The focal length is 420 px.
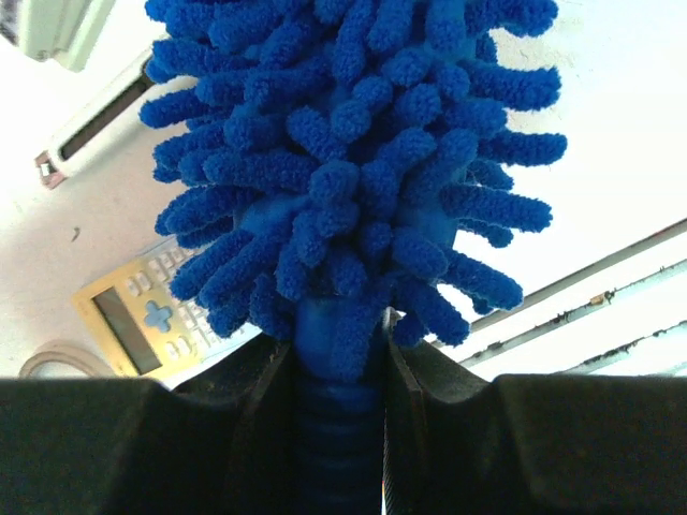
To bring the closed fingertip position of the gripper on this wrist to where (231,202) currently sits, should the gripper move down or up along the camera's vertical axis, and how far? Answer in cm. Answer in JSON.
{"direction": "up", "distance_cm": 3.1}

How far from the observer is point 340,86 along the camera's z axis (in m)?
0.095

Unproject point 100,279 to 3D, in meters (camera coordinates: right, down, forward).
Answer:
(-0.155, 0.014, 0.267)

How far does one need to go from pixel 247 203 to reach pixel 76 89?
215 millimetres

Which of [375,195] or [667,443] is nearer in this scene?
[667,443]

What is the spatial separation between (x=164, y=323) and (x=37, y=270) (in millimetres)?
116

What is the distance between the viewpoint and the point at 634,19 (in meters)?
0.175

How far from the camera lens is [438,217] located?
0.324 feet

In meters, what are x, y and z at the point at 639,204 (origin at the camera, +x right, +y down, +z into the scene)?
(0.136, -0.024, 0.192)

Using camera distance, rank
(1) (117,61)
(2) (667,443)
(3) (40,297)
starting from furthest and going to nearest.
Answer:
(3) (40,297), (1) (117,61), (2) (667,443)

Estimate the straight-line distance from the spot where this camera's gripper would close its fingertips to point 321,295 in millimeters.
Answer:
53

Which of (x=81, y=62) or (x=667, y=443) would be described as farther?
(x=81, y=62)

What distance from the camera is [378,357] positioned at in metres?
0.102

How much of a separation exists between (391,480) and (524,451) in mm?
71

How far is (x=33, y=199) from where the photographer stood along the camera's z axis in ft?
0.912

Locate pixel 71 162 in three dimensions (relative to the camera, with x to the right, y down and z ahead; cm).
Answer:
(-16.3, -5.7, 25.0)

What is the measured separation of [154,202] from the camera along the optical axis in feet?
0.836

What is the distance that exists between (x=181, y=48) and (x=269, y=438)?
0.090 metres

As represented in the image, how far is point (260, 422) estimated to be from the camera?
0.063 m

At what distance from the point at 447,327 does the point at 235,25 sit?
84 mm

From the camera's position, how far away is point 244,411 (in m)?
0.056

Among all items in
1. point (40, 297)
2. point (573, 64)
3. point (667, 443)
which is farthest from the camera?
point (40, 297)

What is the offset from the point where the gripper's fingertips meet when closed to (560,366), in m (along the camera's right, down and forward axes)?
(0.116, 0.040, 0.071)

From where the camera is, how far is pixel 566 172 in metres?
0.196

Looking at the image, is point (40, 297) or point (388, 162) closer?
point (388, 162)

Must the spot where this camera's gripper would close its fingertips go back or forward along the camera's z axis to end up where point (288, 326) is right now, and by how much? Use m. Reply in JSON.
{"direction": "back", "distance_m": 0.045}

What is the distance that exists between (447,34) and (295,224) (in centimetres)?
5.2
